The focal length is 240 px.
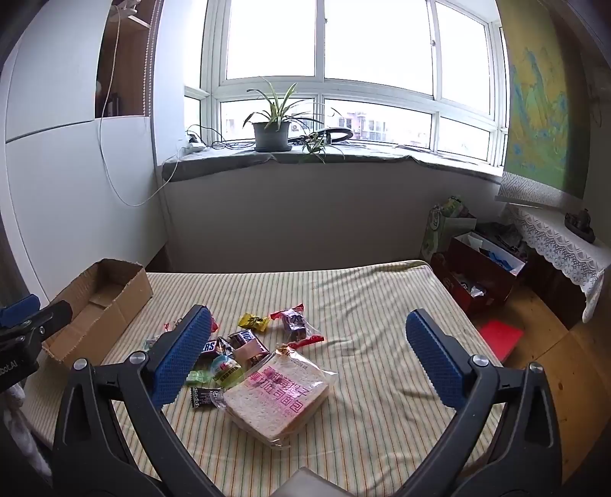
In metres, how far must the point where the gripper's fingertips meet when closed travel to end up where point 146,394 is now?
0.097

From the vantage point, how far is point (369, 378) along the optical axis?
258 mm

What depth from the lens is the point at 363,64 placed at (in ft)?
4.073

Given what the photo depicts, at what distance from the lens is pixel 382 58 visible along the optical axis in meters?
1.213

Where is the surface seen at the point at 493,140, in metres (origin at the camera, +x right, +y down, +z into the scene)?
(1.632, -0.891, 1.428)

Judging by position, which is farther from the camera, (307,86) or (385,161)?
(307,86)

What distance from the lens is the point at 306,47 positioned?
3.792ft

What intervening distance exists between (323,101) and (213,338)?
1502mm

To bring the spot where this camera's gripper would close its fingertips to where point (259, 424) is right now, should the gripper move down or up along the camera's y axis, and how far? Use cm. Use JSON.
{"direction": "down", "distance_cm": 14.5}

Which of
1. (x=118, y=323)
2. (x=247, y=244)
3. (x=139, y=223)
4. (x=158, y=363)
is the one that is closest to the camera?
(x=158, y=363)

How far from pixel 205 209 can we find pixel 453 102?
1.840 m

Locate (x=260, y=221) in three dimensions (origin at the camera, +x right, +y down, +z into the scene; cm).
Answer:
(-17.3, -7.5, 85.7)

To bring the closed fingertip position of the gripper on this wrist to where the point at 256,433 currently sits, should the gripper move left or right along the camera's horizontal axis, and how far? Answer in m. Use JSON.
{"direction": "left", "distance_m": 0.050}

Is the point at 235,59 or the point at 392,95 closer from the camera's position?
the point at 235,59

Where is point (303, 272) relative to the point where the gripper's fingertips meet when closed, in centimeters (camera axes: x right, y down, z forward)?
(-1.0, 2.5, 34.7)

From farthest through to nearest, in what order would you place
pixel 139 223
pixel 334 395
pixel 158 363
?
pixel 139 223
pixel 334 395
pixel 158 363

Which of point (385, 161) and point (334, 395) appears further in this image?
point (385, 161)

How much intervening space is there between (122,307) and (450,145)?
2.063 m

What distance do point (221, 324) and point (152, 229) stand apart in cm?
62.6

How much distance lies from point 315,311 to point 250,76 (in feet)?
4.959

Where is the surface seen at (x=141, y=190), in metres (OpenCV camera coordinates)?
(-0.580, -0.178, 0.659)

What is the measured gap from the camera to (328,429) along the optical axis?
0.652 ft

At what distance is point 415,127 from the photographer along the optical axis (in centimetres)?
144.9

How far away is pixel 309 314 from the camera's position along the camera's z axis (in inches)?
14.68

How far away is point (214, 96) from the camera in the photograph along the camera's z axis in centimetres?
123.2

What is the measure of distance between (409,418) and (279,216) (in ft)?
2.464

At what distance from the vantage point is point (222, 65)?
113.4 cm
